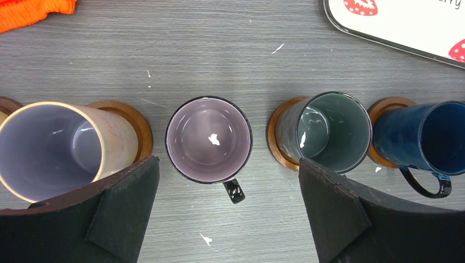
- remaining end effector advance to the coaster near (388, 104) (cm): 18.0
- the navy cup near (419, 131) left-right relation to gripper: right
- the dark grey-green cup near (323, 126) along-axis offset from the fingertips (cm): 14.7
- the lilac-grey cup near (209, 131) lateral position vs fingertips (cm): left: 2.9
